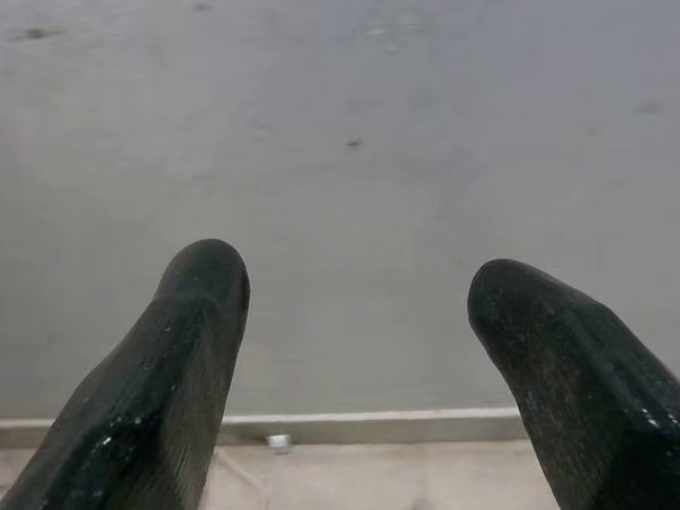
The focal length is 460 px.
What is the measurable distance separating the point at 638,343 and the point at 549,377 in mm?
14

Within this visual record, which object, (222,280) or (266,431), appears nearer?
(222,280)

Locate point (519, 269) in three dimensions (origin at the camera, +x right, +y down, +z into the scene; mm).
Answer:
(37, 3, 94)

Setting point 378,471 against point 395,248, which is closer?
point 395,248

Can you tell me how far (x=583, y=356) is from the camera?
2.60 inches

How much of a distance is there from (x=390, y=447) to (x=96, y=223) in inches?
27.81

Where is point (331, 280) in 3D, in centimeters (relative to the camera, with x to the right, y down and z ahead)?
(-1.3, 4.3, 76.2)

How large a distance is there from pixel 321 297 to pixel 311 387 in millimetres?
211

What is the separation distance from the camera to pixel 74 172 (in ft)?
2.439

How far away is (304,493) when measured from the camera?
2.871 ft

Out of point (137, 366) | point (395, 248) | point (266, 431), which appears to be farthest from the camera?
point (266, 431)

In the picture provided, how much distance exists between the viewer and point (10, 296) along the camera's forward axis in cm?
79.9

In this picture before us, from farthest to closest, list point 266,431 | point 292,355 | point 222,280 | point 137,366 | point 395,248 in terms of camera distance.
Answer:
point 266,431 > point 292,355 > point 395,248 > point 222,280 > point 137,366

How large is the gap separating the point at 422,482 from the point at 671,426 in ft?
3.050

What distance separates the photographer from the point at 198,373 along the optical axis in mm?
66

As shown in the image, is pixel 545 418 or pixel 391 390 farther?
pixel 391 390

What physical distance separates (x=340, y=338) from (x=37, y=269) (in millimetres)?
536

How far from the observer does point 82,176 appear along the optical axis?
744 millimetres

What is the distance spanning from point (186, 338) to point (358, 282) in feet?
2.291

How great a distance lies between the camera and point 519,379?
0.083 meters

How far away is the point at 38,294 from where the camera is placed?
31.35 inches

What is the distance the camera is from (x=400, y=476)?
0.889m

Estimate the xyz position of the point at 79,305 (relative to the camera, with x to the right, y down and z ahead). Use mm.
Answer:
(-459, 89, 803)
